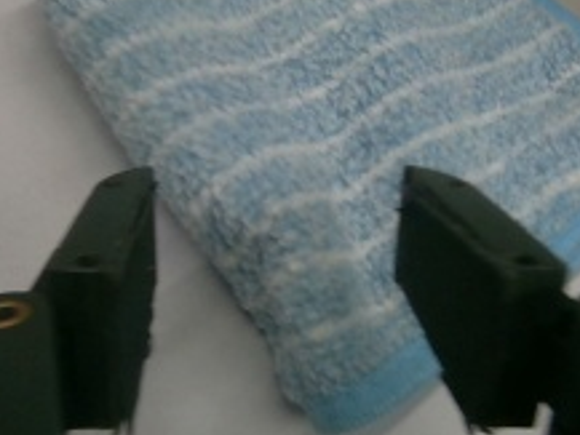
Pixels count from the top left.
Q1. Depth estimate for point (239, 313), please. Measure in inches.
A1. 5.4 in.

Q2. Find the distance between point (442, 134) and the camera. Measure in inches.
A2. 6.4 in.

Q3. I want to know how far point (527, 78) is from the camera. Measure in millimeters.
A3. 184 mm.

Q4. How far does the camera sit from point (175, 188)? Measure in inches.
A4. 5.1 in.

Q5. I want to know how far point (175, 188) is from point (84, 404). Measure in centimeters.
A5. 6.8 cm.

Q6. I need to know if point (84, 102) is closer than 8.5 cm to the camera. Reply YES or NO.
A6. NO.

